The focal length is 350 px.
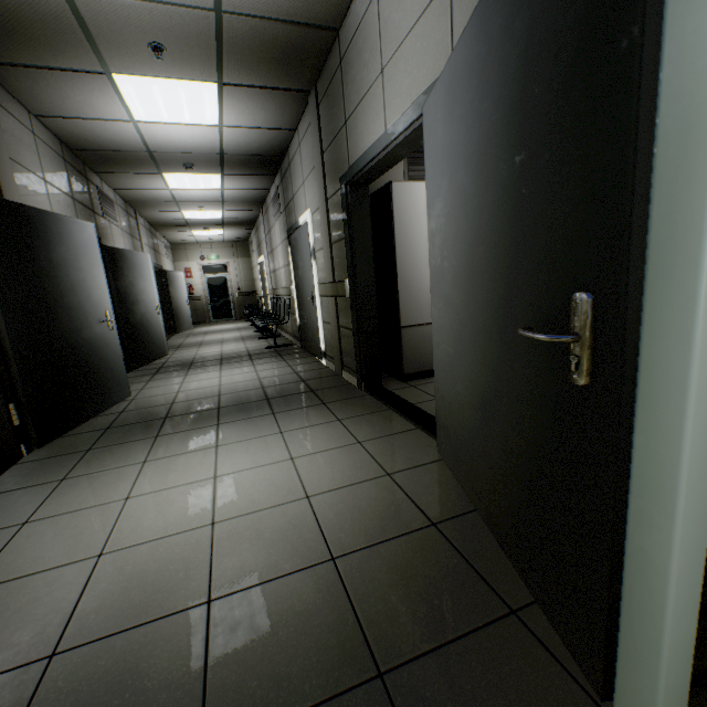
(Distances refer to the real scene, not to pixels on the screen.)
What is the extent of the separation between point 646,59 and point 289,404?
11.0ft

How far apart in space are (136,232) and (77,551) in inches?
334

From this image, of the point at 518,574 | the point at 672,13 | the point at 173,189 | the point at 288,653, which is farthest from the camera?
the point at 173,189

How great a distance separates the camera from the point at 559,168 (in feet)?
2.89

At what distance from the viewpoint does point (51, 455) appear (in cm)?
285

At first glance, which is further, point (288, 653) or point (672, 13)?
point (288, 653)

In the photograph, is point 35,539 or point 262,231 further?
point 262,231

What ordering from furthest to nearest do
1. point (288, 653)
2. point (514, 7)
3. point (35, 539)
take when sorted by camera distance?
point (35, 539) → point (288, 653) → point (514, 7)

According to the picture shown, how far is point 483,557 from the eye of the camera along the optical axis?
146cm

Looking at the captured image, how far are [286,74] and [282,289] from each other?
4.66 m

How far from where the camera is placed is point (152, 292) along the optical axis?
688 centimetres

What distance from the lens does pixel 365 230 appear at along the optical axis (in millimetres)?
3508

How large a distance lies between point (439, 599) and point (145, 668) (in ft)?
3.28

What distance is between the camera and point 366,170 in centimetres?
297

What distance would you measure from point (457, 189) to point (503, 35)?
53 centimetres

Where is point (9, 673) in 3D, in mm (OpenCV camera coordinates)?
(-1127, 1048, 1158)

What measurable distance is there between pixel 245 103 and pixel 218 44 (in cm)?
100

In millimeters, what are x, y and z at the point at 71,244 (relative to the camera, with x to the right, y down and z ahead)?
(-2835, -1093, 3551)

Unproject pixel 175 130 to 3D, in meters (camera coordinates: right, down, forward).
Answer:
(-2.33, -2.90, 4.61)

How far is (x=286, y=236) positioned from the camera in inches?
267

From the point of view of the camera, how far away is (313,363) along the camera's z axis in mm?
5387

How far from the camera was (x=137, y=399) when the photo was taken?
4.28 meters

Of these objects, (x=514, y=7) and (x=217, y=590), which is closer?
(x=514, y=7)
